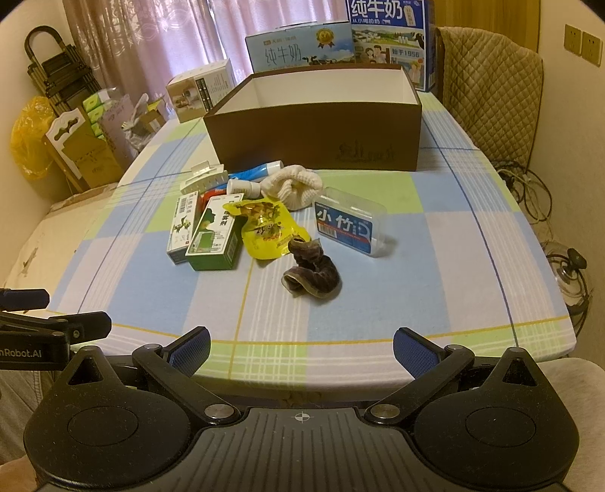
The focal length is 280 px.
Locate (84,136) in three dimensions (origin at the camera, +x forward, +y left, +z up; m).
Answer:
(0.964, 1.046, 0.607)

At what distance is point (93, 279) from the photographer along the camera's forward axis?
38.5 centimetres

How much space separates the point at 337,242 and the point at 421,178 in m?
0.185

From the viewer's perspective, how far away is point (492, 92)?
626 mm

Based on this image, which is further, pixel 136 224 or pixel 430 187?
pixel 136 224

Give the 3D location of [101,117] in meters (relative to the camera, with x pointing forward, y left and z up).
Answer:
(0.972, 0.965, 0.696)

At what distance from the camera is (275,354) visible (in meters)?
0.270

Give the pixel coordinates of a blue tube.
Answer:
[251,172]

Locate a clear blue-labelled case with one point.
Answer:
(349, 223)

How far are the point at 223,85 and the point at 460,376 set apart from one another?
823 millimetres

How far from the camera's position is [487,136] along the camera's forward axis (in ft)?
2.446

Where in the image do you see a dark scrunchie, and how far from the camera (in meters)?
[311, 271], 0.283 meters

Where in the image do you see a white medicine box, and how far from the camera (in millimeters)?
(183, 223), 380 millimeters

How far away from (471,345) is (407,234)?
159 millimetres

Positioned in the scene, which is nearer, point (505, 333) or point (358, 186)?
point (505, 333)

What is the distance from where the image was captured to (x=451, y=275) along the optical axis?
0.289m

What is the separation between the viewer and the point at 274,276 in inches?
12.93

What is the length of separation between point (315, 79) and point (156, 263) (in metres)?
0.492

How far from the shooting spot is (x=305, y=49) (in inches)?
22.91

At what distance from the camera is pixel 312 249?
281mm

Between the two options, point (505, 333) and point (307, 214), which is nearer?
point (505, 333)

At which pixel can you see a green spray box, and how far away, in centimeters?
(215,238), 34.2 centimeters

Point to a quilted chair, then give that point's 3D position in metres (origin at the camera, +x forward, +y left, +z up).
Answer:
(491, 87), at (0.615, -0.598, 0.550)
